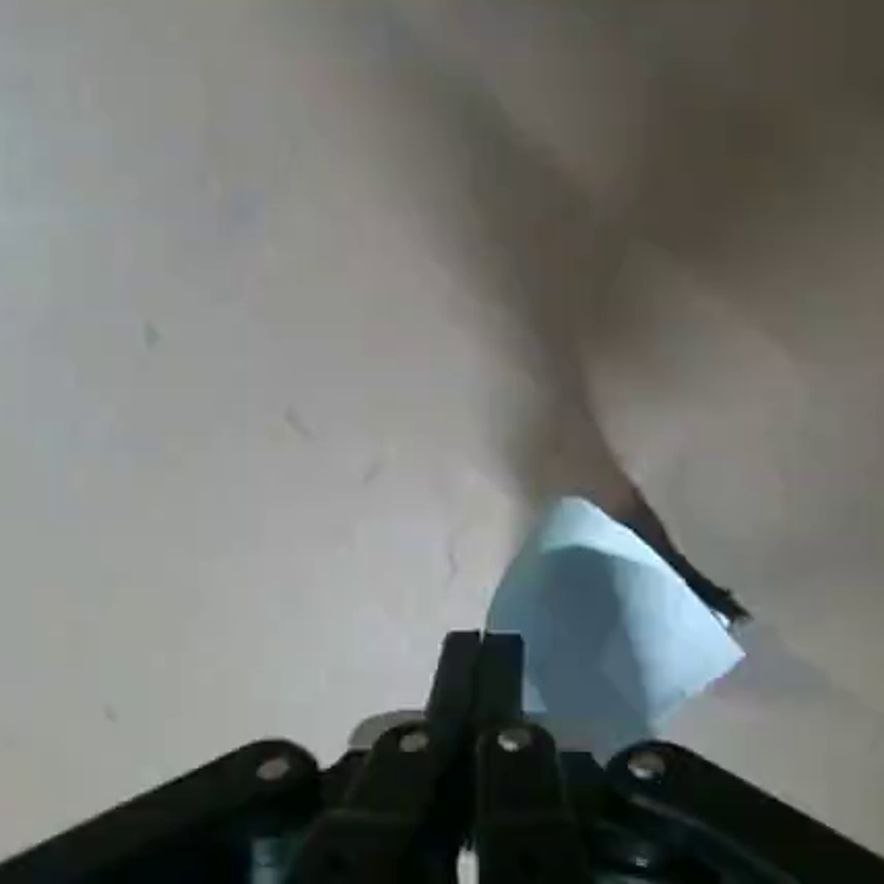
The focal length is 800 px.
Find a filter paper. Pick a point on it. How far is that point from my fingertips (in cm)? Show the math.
Where the fingertips would meet: at (487, 672), depth ≈ 15.6 cm
Filter paper: at (604, 630), depth ≈ 17.5 cm
Ahead = object depth - fingertip depth = 17.5 - 15.6 = 1.9 cm
Right of the fingertips ≈ 2.4 cm
Down from the fingertips ≈ -0.2 cm
Straight-line distance = √(ahead² + right² + down²) = √(1.9² + 2.4² + (-0.2)²) = 3.1 cm
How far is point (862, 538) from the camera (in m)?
0.17
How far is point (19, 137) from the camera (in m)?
0.15
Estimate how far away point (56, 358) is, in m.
0.18
